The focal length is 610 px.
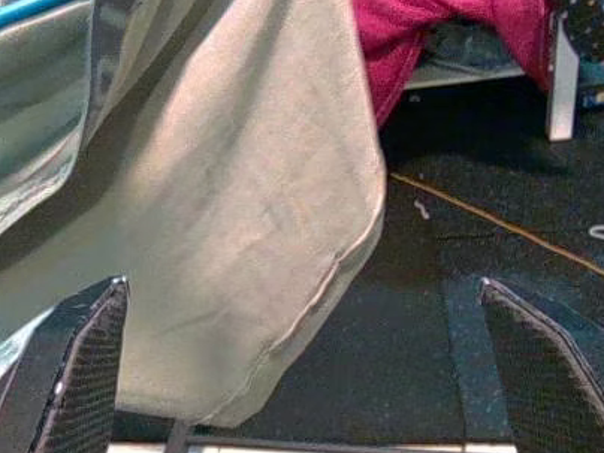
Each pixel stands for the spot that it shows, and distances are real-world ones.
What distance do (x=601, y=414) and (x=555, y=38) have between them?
1.197 m

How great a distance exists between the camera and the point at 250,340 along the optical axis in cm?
30.9

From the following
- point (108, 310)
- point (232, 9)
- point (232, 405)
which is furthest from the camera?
point (232, 405)

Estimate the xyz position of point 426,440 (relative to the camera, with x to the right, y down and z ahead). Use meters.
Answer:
(0.175, 0.303, 0.875)

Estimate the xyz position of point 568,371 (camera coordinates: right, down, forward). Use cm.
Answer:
(3.7, 2.0, 8.6)

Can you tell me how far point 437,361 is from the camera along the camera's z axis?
968 mm

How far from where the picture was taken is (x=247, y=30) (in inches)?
9.48

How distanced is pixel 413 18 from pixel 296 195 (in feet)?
2.940

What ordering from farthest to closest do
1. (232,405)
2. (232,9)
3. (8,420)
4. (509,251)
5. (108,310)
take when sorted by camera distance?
(509,251)
(232,405)
(232,9)
(108,310)
(8,420)

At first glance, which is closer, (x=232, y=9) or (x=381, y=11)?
(x=232, y=9)

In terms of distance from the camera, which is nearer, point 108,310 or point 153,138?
point 108,310

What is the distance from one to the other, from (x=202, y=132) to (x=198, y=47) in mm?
34

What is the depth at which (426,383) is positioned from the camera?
0.938m

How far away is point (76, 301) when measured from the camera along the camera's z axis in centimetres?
9.8

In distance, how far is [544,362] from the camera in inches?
3.63

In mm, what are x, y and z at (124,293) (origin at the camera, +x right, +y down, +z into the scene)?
(-33, 12, 110)

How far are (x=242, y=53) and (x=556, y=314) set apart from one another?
181 mm

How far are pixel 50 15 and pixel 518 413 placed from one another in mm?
185

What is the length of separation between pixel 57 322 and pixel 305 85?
0.664ft

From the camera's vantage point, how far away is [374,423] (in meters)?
0.903

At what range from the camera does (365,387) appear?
94.9cm

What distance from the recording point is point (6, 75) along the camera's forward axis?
19.9 centimetres

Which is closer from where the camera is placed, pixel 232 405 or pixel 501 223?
pixel 232 405
